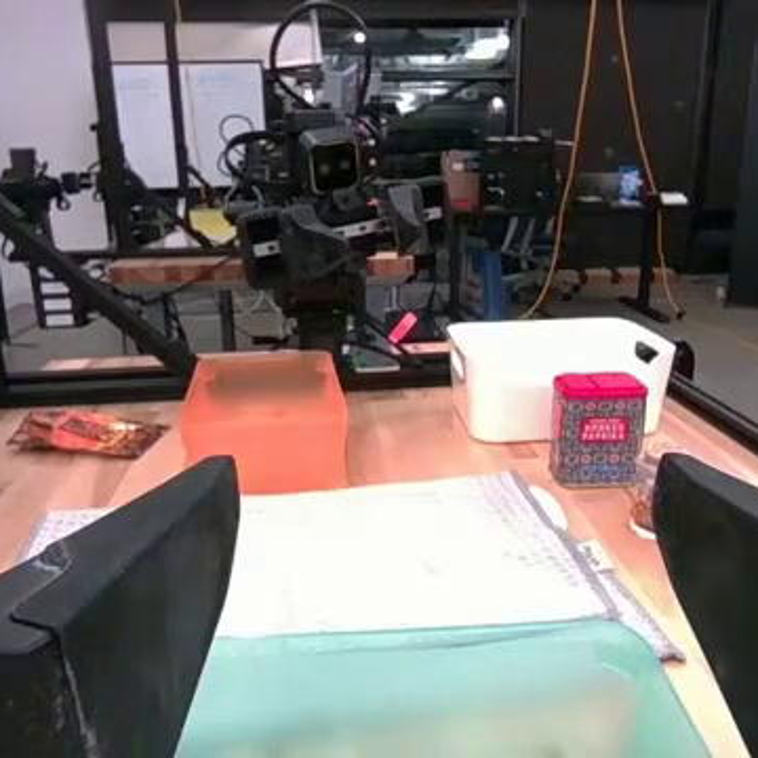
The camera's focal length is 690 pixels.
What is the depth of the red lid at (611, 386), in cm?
51.6
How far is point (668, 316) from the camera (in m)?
4.711
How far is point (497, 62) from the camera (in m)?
4.423
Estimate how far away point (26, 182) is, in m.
1.799
